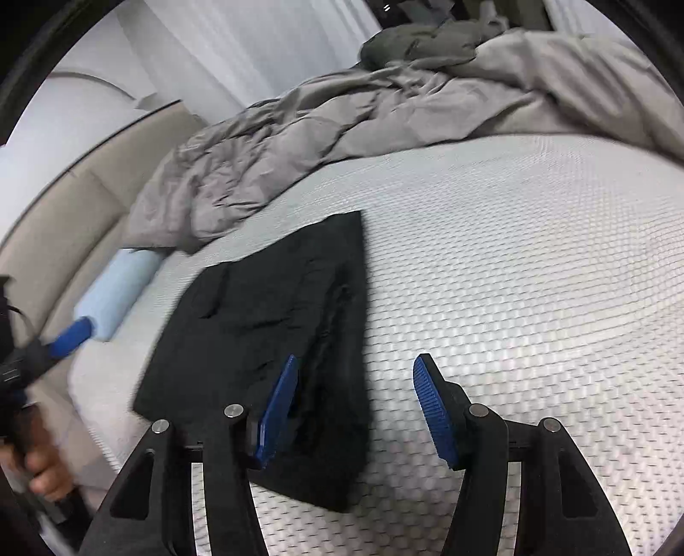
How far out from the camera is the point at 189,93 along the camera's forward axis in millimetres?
1240

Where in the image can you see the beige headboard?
[64,223]

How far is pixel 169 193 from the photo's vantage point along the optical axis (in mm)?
656

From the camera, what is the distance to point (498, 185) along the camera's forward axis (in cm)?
25.5

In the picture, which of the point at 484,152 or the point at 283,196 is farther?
the point at 283,196

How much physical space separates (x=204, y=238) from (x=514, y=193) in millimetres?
630

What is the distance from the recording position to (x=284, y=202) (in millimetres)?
513

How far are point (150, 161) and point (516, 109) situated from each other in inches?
65.41

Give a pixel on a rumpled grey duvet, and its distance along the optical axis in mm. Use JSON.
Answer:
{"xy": [342, 128], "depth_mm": 503}

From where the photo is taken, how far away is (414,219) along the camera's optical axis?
10.87 inches

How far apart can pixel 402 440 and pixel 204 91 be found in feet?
7.022

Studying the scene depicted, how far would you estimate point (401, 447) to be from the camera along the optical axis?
0.136 metres

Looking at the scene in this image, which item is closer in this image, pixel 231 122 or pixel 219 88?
pixel 231 122

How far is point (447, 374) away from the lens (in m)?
0.154

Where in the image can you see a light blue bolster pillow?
[115,294]

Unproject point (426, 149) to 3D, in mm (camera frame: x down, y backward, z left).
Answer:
(-251, -402, -140)

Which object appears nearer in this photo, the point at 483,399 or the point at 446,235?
the point at 483,399

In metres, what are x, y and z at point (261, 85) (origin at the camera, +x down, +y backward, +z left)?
(-1.380, -1.282, 0.573)

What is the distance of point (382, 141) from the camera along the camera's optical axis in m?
0.459

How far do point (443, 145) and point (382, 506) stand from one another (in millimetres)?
496
